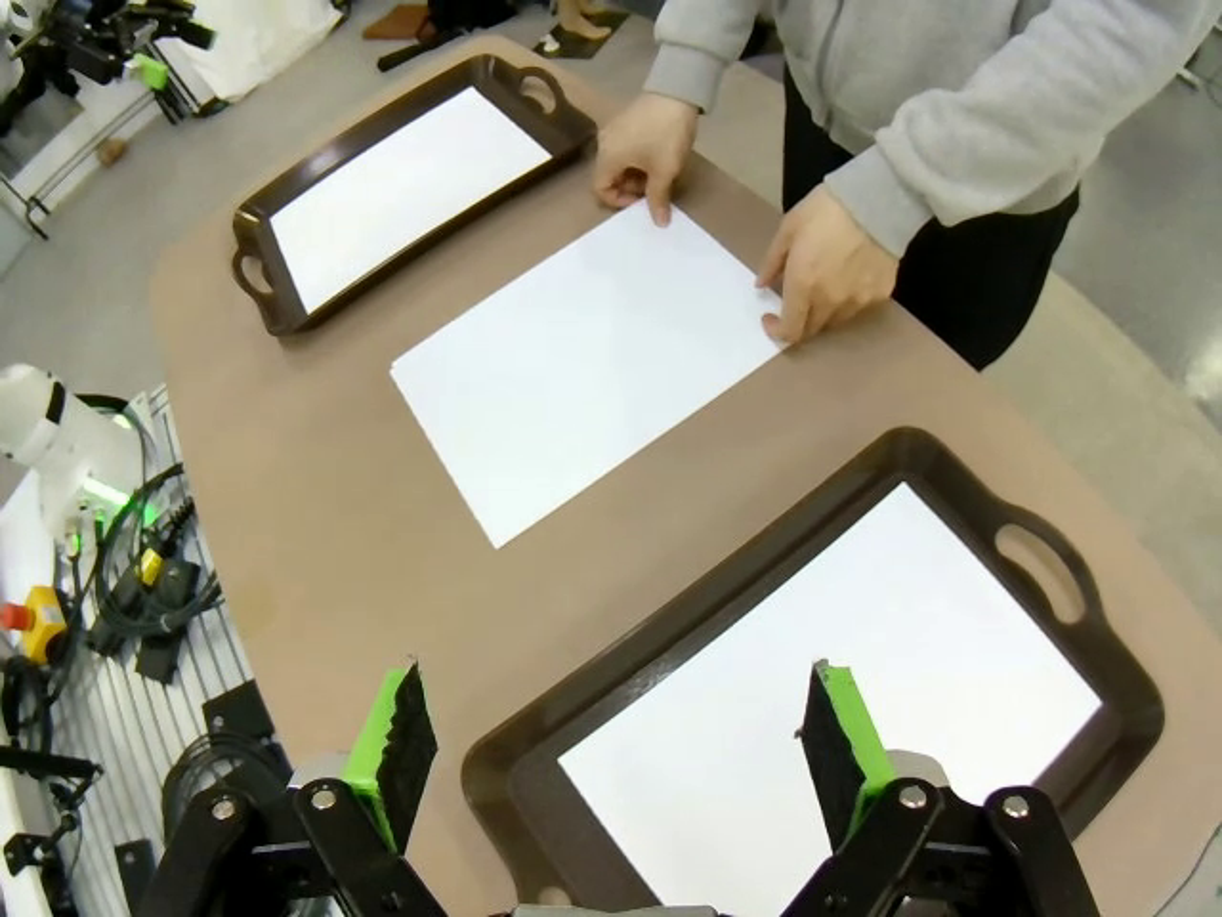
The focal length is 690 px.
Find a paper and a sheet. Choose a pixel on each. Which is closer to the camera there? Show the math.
Paper: at (554, 381), depth ≈ 54.7 cm
Sheet: at (464, 148), depth ≈ 70.3 cm
Comparison: 54.7 < 70.3
Closer to the camera: paper
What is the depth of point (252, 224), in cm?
72.1
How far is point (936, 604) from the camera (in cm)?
41.0
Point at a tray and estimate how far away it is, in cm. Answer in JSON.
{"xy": [524, 94], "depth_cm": 72.8}
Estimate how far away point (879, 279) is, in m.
0.471
